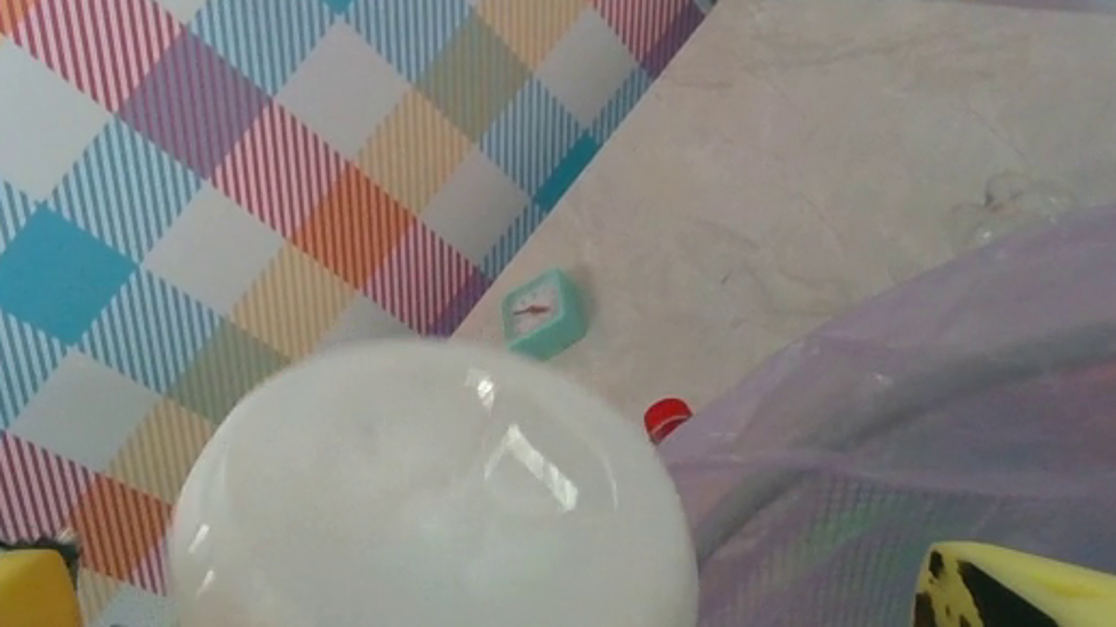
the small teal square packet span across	2.9 inches
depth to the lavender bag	6.8 inches
